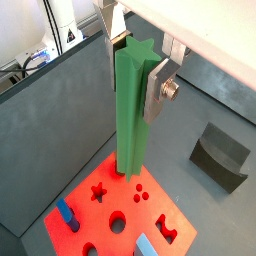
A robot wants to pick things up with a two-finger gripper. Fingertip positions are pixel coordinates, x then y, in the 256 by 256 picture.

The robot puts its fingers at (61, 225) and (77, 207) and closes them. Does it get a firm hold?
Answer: Yes

